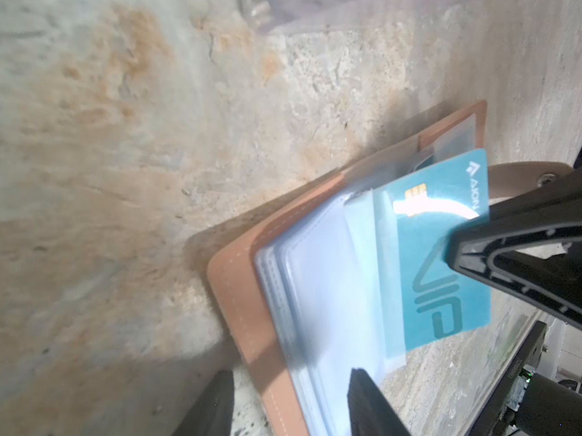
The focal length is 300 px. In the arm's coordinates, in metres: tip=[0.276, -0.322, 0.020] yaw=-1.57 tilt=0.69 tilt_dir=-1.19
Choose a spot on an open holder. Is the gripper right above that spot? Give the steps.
Open holder: pixel (240, 299)
Where the gripper would land: (268, 362)
Offset right in the picture ≈ -0.010 m
Offset up in the picture ≈ 0.026 m
Picture right, in the arm's axes = (cos(yaw), sin(yaw)) = (cos(-1.57), sin(-1.57)) = (0.001, -1.000)
Picture up, in the arm's axes = (-sin(yaw), cos(yaw)) = (1.000, 0.001)
Move = offset right * picture right + offset up * picture up = -0.010 * (0.001, -1.000) + 0.026 * (1.000, 0.001) = (0.026, 0.010) m
New position = tip + move = (0.276, -0.322) + (0.026, 0.010) = (0.302, -0.312) m
Distance to move = sqrt(0.026^2 + 0.010^2) = 0.028 m
Lined up (within 0.02 m)? 0.028 >= 0.02, so no
